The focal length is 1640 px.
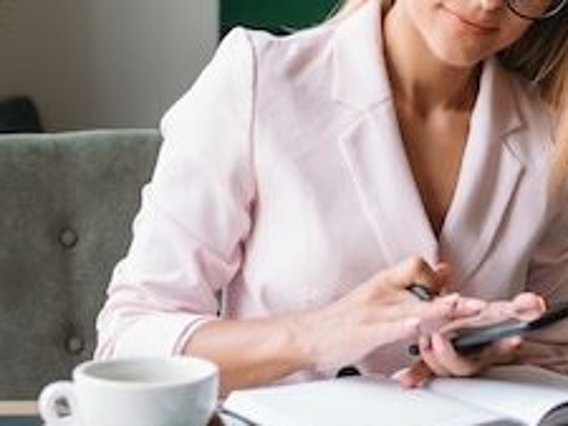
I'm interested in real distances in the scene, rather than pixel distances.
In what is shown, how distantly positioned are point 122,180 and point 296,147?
314 mm

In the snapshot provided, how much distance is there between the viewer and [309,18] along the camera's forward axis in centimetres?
380

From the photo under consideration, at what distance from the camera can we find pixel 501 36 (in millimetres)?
1631

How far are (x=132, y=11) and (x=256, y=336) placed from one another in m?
2.37

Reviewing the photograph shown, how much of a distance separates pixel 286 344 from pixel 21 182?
1.78 feet

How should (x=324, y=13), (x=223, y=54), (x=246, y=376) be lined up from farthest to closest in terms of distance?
(x=324, y=13), (x=223, y=54), (x=246, y=376)

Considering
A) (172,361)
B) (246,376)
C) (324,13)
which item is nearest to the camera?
(172,361)

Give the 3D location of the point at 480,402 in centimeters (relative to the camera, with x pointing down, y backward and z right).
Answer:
(15, -125, 15)

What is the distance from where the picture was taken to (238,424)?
118cm

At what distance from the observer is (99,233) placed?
1.90m

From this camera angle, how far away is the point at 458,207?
1.67 m

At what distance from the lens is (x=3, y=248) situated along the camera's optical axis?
185cm

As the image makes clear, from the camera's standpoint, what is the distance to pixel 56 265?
6.20ft

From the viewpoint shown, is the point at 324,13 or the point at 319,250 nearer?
the point at 319,250

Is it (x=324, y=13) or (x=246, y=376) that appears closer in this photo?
(x=246, y=376)

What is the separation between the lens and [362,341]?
1367 mm

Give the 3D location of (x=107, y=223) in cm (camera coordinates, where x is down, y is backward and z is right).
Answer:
(1, -190, -20)

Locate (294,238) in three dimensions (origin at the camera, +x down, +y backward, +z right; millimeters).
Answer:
(25, -1626, 10)

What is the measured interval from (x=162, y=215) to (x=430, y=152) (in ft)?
1.02

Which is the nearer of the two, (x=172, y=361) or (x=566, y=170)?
(x=172, y=361)

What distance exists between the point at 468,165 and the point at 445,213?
0.19ft

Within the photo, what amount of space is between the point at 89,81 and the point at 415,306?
8.14 ft

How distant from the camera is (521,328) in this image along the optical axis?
4.04 feet
